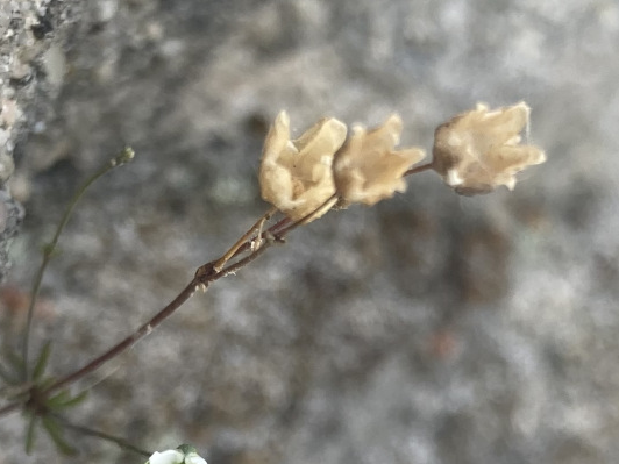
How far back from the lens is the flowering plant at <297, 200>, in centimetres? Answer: Around 6.6cm.
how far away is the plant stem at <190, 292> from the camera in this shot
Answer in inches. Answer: Somewhere near 2.7in.
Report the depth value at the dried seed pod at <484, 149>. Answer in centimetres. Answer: It's 6.7cm away.
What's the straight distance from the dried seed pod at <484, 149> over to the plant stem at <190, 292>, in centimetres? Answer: Close to 2.1cm.
